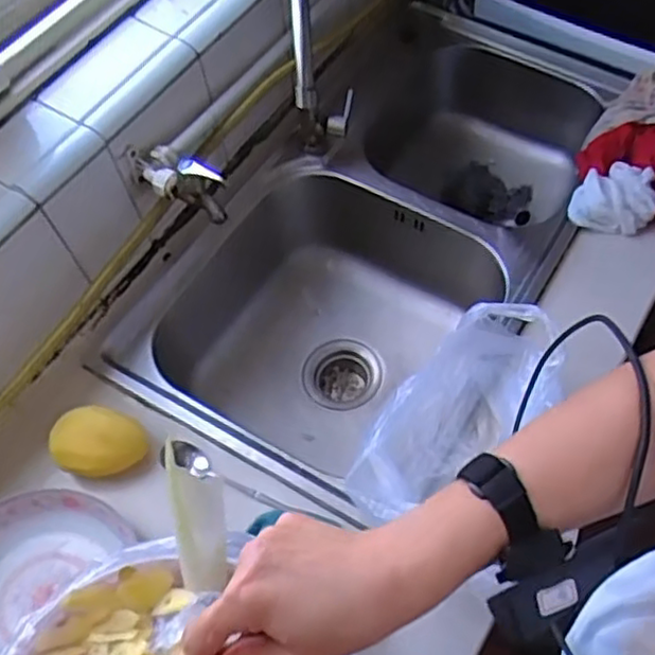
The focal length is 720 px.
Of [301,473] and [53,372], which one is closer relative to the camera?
[301,473]

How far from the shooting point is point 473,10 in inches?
40.93

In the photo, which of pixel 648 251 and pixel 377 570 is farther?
pixel 648 251

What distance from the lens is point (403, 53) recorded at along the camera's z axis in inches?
43.50

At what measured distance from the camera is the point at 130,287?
0.870 metres

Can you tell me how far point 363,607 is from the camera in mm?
377

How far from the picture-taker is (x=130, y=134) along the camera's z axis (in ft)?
2.592

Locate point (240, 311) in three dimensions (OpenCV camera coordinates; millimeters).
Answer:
(-118, -21, 1002)

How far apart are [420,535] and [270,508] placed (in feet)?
1.178

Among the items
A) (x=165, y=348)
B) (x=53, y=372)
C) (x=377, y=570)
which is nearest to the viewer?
(x=377, y=570)

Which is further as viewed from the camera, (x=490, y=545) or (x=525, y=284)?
(x=525, y=284)

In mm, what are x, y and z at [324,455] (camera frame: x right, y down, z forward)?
(-2, 170, 948)

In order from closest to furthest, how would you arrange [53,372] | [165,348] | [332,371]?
[53,372] < [165,348] < [332,371]

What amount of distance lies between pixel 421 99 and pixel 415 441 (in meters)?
0.614

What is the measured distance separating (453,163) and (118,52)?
0.552m

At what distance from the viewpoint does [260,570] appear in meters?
0.378

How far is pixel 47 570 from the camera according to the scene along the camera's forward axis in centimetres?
70.4

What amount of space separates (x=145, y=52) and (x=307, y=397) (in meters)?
0.461

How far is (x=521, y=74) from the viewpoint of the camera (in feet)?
3.491

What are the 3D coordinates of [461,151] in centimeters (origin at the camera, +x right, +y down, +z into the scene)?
(21.7, -28.3, 115.3)

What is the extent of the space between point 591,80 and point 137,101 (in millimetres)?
616

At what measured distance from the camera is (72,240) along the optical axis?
0.801 meters

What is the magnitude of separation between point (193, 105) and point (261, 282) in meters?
0.256
